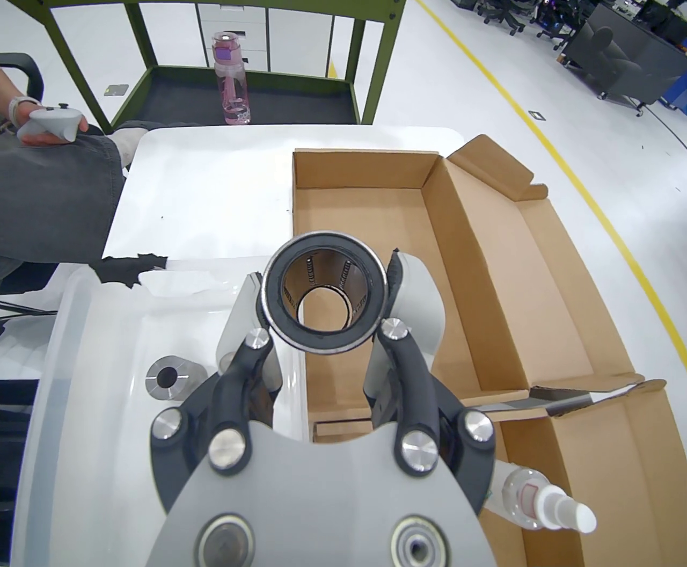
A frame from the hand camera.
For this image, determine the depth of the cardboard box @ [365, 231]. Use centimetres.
36.9 centimetres
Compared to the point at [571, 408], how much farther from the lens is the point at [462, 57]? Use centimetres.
196.3 centimetres
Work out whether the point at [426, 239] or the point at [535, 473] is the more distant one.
the point at [426, 239]
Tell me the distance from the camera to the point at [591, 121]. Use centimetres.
197.7 centimetres
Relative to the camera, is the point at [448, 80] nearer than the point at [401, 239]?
no
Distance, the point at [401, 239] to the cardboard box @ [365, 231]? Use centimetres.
5.4 centimetres
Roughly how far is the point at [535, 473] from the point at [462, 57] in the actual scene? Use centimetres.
304.6 centimetres
